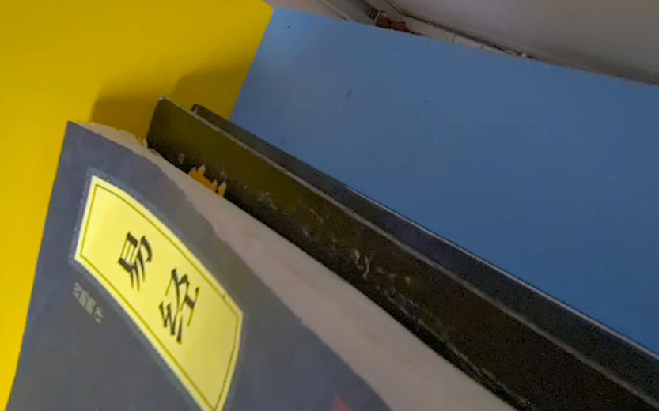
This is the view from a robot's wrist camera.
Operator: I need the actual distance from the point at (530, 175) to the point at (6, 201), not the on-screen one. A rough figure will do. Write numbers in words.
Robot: One hundred eighty millimetres.
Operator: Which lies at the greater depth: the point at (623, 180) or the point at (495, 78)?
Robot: The point at (495, 78).
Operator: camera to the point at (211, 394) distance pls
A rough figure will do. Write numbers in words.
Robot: One hundred thirty-four millimetres.
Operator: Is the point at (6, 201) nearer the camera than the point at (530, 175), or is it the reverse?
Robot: The point at (530, 175).
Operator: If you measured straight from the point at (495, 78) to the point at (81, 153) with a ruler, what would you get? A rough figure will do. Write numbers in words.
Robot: One hundred forty-five millimetres.
